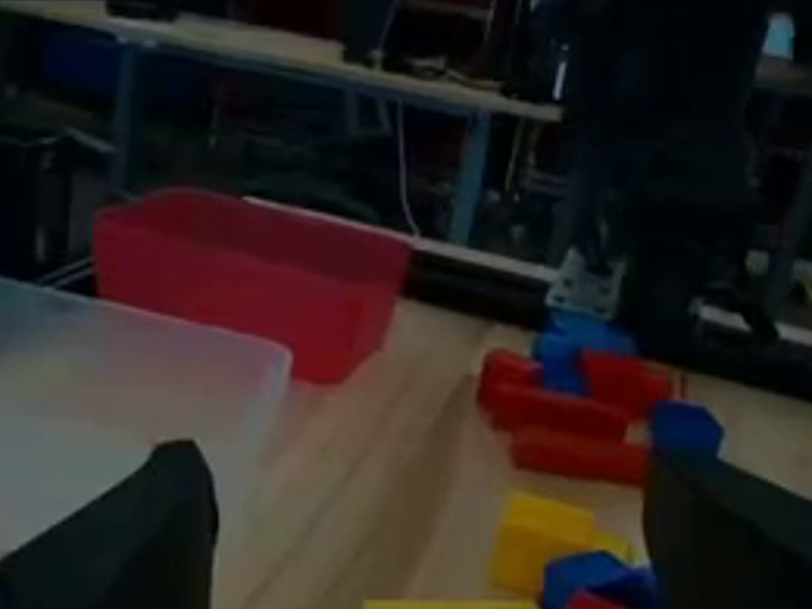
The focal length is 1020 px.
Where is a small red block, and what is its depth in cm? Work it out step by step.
Position in the image: (526, 407)
Opposite edges: (493, 405), (630, 419)
Apparent span = √((630 − 493)² + (419 − 405)²) = 138 px
Actual span ≈ 7.9 cm
Depth = focal length × actual span ÷ apparent span = 1020 × 7.9 ÷ 138 = 58.4 cm
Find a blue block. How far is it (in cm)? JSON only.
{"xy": [694, 426], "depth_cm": 58.1}
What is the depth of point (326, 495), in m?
0.483
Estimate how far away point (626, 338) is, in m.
0.703
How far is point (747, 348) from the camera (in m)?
0.729
